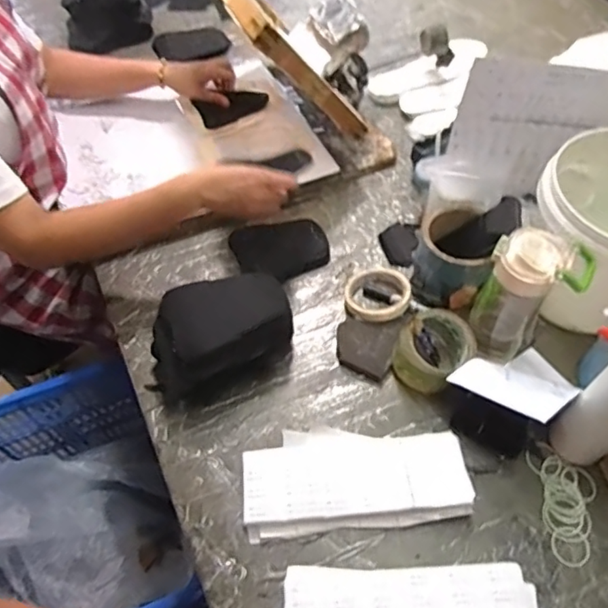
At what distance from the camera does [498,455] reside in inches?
25.95

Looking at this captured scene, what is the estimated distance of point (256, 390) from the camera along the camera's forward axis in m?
0.71

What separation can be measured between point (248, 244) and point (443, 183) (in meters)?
0.30

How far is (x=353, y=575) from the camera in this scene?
0.59m

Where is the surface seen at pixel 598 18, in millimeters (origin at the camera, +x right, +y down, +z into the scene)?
(626, -606, 1164)

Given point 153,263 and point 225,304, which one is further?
point 153,263

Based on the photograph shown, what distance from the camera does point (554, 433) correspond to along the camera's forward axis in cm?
65.8

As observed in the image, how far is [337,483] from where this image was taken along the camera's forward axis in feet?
2.07

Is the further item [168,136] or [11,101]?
[168,136]

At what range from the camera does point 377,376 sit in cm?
71.9

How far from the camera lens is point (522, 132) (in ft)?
2.48

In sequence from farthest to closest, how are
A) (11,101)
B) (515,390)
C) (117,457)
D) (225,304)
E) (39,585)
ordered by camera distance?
(117,457) > (39,585) > (11,101) > (225,304) > (515,390)

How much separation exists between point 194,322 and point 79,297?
364mm

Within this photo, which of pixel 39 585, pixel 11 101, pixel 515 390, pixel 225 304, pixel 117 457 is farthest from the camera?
pixel 117 457

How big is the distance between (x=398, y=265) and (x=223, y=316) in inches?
11.97

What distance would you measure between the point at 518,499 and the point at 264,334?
0.36 meters

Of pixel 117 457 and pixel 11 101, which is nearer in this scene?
pixel 11 101

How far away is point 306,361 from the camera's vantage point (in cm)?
73.6

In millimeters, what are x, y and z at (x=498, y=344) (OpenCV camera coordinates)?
(245, 51, 685)

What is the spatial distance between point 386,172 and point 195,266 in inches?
14.48

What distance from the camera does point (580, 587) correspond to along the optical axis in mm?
578

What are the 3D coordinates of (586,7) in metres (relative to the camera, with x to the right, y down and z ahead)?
(0.614, -0.644, 1.190)

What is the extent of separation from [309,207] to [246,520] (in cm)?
50.8
